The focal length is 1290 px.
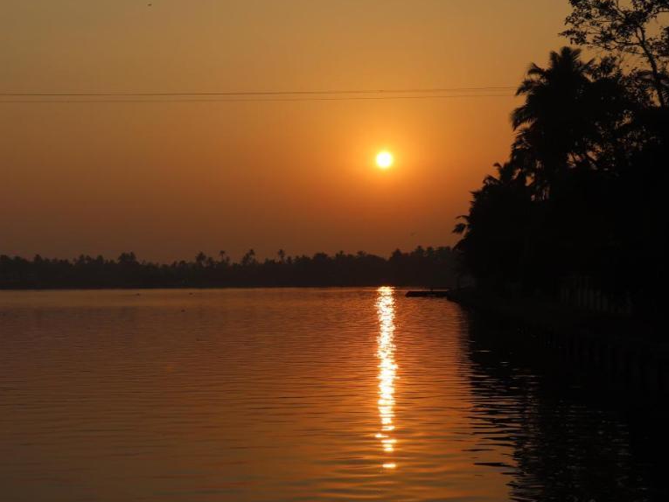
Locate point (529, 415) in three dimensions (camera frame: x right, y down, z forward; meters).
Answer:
(5.35, 4.54, 35.70)

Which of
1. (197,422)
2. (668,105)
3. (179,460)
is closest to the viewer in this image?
(179,460)

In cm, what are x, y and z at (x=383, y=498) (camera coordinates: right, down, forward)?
(82, 415, 2157)

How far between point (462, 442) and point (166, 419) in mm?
8587

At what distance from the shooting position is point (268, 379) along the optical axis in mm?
47644

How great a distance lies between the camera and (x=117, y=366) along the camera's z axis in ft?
178

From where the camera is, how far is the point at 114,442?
94.8 ft

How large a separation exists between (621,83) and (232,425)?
35818mm

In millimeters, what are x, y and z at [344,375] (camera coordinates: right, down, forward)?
(370, 4825, 49891)

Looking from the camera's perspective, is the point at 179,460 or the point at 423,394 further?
the point at 423,394

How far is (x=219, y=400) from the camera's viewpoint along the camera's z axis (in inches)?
1552

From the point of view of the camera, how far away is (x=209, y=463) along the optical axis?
25583 mm

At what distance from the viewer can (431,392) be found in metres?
42.9

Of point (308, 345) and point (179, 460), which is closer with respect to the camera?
point (179, 460)

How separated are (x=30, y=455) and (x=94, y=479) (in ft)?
12.5

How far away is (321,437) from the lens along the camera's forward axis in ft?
98.7

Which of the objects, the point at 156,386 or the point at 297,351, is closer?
the point at 156,386

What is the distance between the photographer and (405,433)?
31.1 meters

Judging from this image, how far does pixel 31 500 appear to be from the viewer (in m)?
21.2

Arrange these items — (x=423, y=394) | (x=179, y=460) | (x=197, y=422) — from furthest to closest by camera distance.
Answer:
(x=423, y=394) > (x=197, y=422) > (x=179, y=460)

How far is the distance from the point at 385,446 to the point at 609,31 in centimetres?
3877

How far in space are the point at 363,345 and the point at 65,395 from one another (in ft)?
111

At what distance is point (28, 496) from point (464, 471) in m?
8.33
